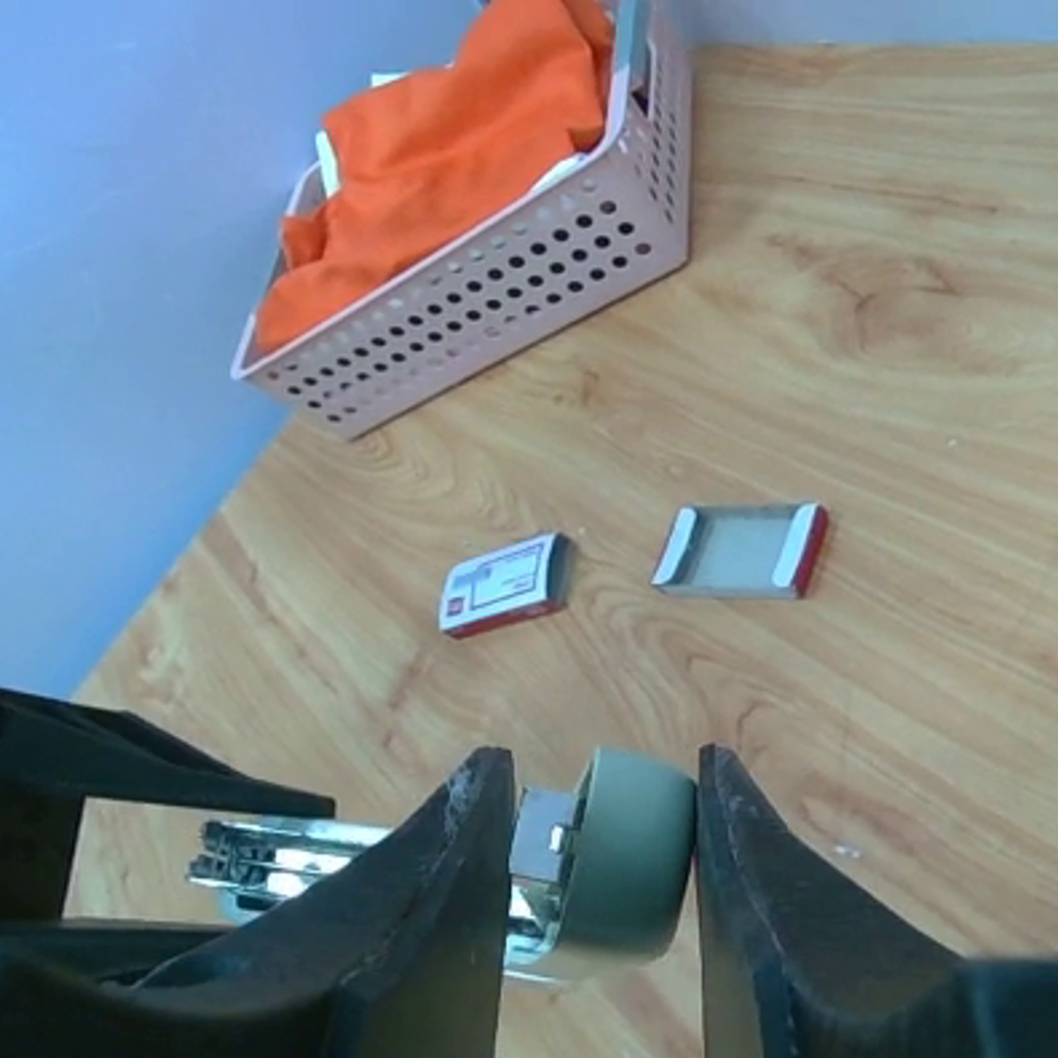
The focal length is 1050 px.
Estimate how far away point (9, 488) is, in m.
0.708
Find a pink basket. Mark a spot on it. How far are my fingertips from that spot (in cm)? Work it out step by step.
Where the fingertips would meet: at (605, 773), depth ≈ 14.9 cm
Pink basket: at (595, 234), depth ≈ 53.7 cm
Forward = object depth - fingertip depth = 53.7 - 14.9 = 38.8 cm
Right of the fingertips ≈ -2.2 cm
Down from the fingertips ≈ -22.7 cm
Total distance = sqrt(forward^2 + right^2 + down^2) = sqrt(38.8^2 + (-2.2)^2 + (-22.7)^2) = 45.0 cm
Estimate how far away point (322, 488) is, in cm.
67.9
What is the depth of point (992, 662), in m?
0.347
